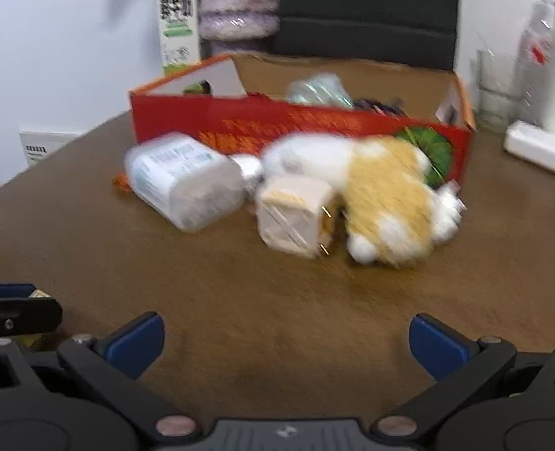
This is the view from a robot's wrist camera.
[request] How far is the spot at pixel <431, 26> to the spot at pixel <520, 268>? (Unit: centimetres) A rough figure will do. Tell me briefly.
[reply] The distance from the spot at pixel <431, 26> to the spot at pixel <520, 268> is 35 cm.
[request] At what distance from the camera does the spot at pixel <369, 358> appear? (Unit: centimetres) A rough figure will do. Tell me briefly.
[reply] In camera coordinates, the spot at pixel <369, 358> has a depth of 18 cm.
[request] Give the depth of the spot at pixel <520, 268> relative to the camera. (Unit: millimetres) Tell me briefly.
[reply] In camera coordinates, the spot at pixel <520, 268> has a depth of 229 mm.
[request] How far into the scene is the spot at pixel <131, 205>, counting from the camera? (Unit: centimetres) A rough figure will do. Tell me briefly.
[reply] Measured from the camera, the spot at pixel <131, 205> is 31 cm away.
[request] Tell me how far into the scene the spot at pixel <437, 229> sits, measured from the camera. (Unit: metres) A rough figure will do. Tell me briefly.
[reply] The depth of the spot at pixel <437, 229> is 0.24 m.
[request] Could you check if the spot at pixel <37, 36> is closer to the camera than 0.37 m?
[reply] nope
